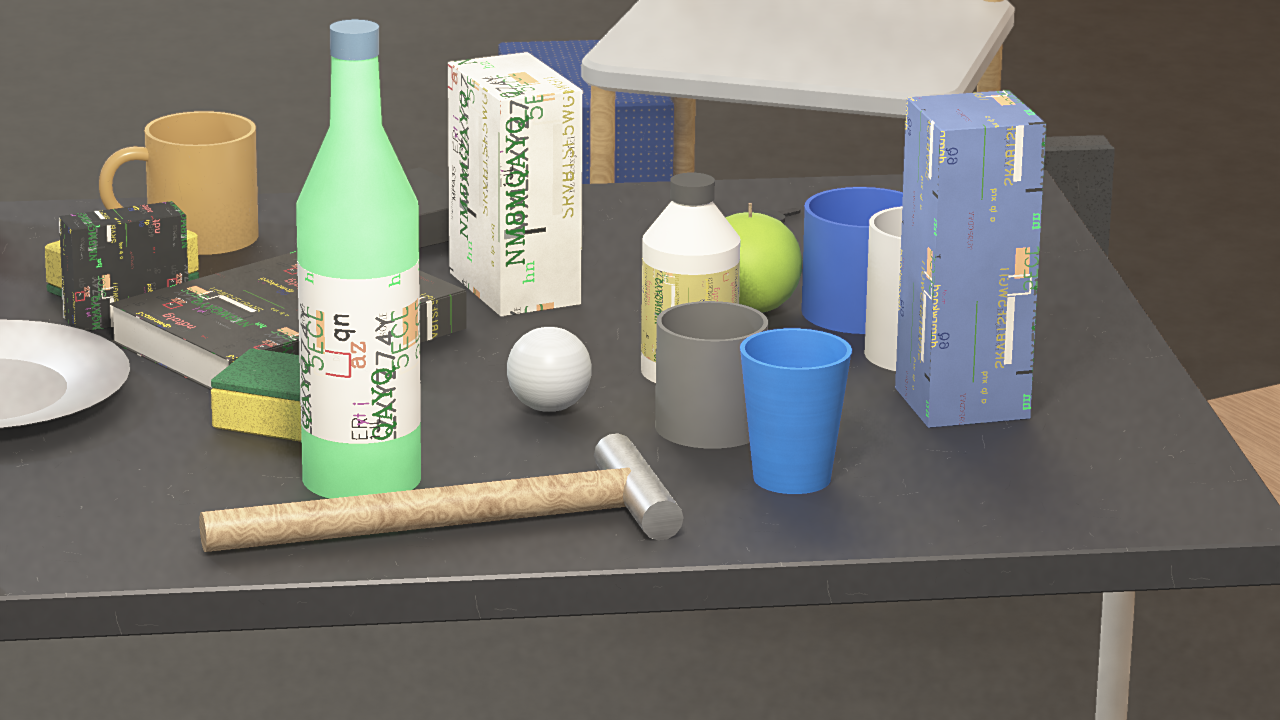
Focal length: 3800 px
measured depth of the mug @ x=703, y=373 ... 8.1 feet
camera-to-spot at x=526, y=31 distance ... 19.7 feet
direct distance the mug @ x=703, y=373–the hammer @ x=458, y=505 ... 0.7 feet
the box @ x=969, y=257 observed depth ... 8.2 feet
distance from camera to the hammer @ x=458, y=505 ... 7.7 feet
